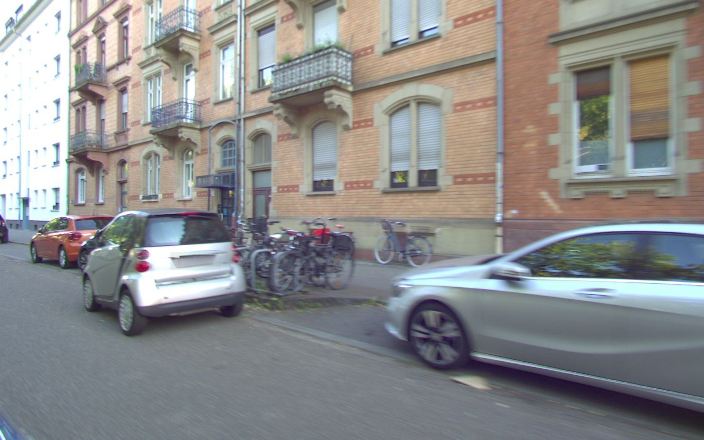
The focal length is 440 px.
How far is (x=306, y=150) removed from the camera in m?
13.6

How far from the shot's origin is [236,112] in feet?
51.4

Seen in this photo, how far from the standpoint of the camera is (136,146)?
21.3 m

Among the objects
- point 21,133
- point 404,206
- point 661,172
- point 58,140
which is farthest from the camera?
point 21,133

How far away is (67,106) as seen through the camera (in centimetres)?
2802

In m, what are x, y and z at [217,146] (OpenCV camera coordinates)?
(-5.22, -2.75, 16.87)

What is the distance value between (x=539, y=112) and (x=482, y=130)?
123cm

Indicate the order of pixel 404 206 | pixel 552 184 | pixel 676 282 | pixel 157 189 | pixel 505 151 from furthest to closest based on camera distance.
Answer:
pixel 157 189 > pixel 404 206 > pixel 505 151 > pixel 552 184 > pixel 676 282

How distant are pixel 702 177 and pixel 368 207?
7.05 meters

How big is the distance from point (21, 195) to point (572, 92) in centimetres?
4077

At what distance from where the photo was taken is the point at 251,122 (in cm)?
1532

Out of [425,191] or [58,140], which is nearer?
[425,191]

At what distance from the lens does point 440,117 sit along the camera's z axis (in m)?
10.7

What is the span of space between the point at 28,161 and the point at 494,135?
37.0m

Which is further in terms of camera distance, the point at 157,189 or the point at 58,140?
the point at 58,140

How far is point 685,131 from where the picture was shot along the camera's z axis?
757 centimetres

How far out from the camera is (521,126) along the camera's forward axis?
925cm

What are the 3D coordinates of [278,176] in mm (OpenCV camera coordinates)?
(-2435, -1411, 14376)

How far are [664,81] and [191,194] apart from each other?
15888 millimetres

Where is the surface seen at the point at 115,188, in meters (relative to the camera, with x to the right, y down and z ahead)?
(-12.60, -1.62, 23.14)

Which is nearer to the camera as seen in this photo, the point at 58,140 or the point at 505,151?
the point at 505,151

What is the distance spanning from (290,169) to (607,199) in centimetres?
893

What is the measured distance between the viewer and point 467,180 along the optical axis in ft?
33.1
